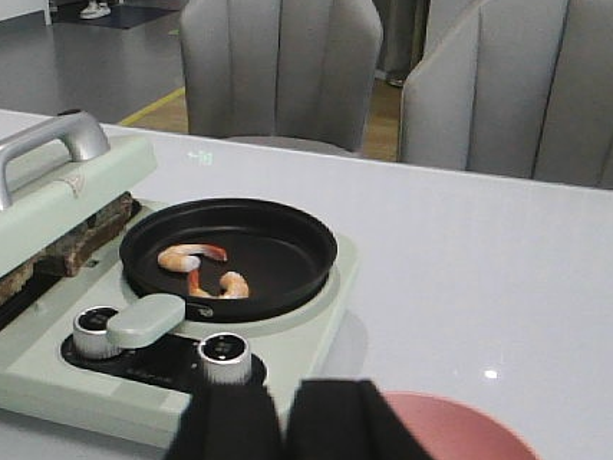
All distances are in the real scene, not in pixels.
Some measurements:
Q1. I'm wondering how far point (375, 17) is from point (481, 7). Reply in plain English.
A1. They're about 0.42 m apart.

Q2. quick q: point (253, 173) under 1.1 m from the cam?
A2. Yes

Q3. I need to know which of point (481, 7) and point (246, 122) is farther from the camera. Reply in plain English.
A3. Point (246, 122) is the more distant one.

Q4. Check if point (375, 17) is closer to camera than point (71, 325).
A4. No

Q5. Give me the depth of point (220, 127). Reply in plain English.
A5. The depth is 1.77 m.

